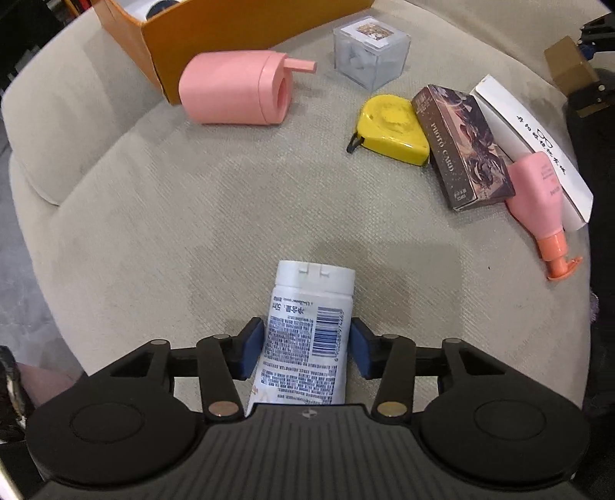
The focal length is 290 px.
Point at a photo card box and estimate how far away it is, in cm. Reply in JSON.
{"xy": [461, 146], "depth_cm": 15.2}
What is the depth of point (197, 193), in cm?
19.0
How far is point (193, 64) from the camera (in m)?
0.159
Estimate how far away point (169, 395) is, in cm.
6.1
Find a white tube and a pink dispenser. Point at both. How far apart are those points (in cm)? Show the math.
White tube: at (308, 308), depth ≈ 13.3 cm
Pink dispenser: at (231, 92), depth ≈ 16.0 cm
Offset in the image plane ≈ 13.7 cm
Depth offset = 16.0 − 13.3 = 2.7 cm
Total distance = √(offset in the image plane² + depth offset²) = √(13.7² + 2.7²) = 14.0 cm
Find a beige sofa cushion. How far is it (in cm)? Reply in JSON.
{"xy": [173, 215], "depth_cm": 18.7}
